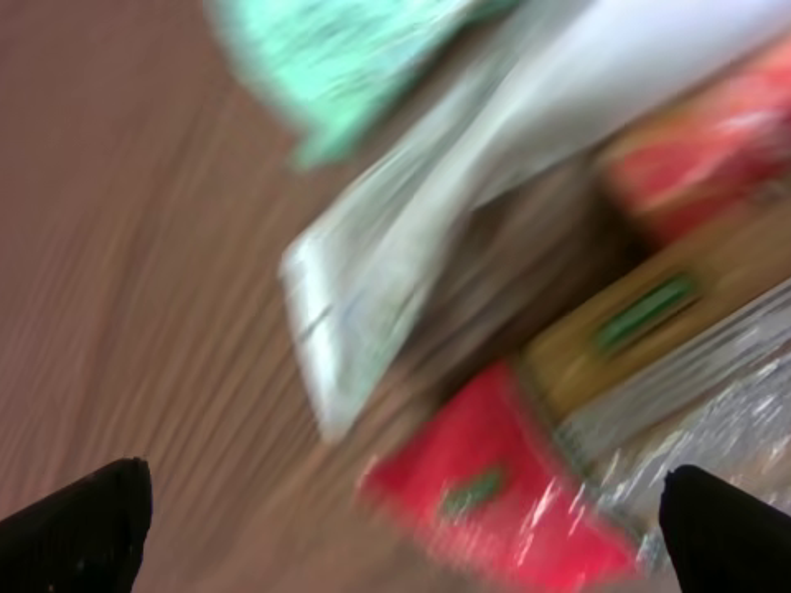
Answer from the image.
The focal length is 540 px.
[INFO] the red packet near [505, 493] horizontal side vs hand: right
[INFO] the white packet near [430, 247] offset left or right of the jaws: right 0.7 centimetres
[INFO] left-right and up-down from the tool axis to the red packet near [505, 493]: right 2.7 centimetres, down 4.5 centimetres
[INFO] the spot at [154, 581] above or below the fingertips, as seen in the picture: below
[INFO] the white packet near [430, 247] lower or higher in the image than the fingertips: higher
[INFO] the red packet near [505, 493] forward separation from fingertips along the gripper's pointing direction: 4.4 centimetres
